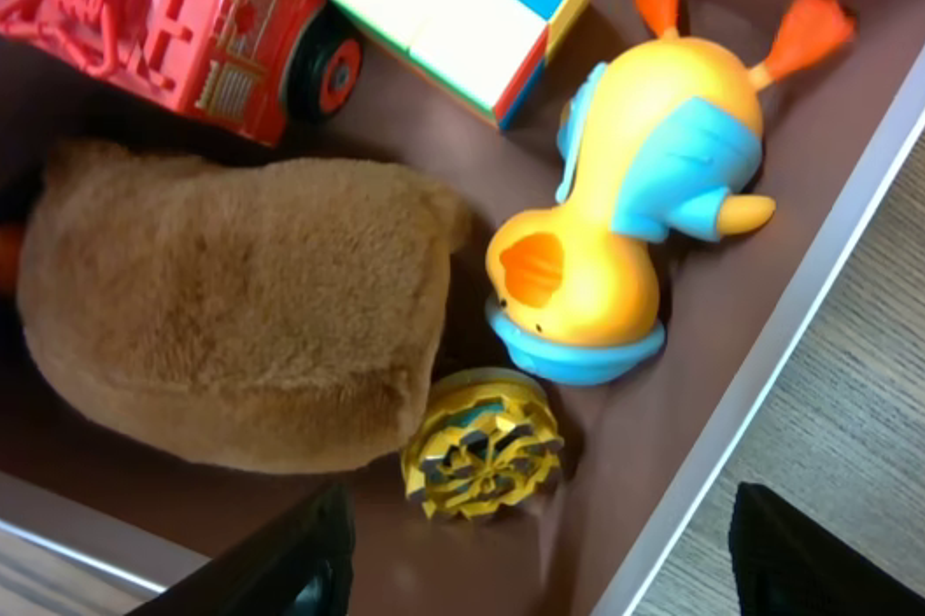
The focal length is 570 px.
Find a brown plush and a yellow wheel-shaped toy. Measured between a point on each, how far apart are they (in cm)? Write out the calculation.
Brown plush: at (233, 289), depth ≈ 12.5 cm
Yellow wheel-shaped toy: at (479, 459), depth ≈ 17.8 cm
Offset in the image plane ≈ 7.1 cm
Depth offset = 17.8 - 12.5 = 5.3 cm
Total distance = sqrt(offset in the image plane^2 + depth offset^2) = sqrt(7.1^2 + 5.3^2) = 8.9 cm
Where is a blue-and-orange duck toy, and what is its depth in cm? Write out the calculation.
Pixel: (659, 142)
Edge pixels: (565, 119), (755, 228)
Size in the image = sqrt((755 - 565)^2 + (228 - 119)^2) = 219 px
Actual size ≈ 6.0 cm
Depth = focal length * actual size / size in the image = 570 * 6.0 / 219 = 15.6 cm
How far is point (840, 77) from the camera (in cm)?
13.5
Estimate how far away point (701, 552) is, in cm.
22.2
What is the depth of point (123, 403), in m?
0.125
